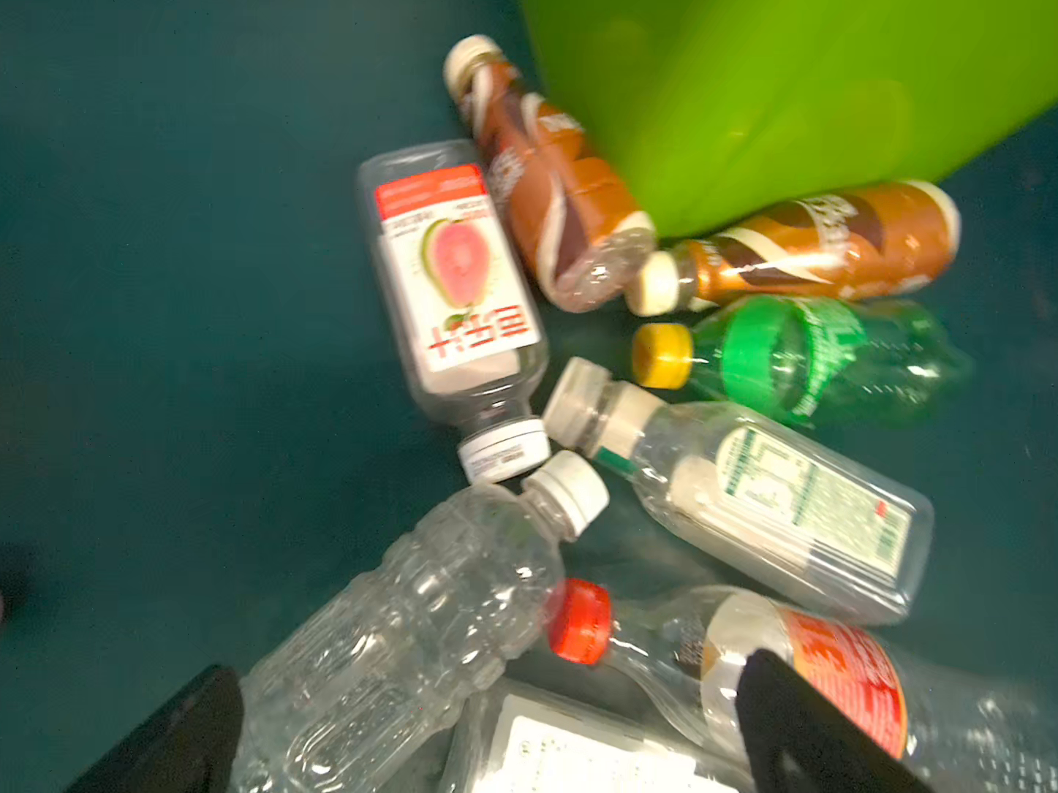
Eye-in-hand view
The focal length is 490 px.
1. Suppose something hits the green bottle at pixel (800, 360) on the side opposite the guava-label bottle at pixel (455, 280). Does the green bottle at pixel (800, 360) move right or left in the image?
left
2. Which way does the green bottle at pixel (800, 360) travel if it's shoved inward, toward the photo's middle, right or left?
left
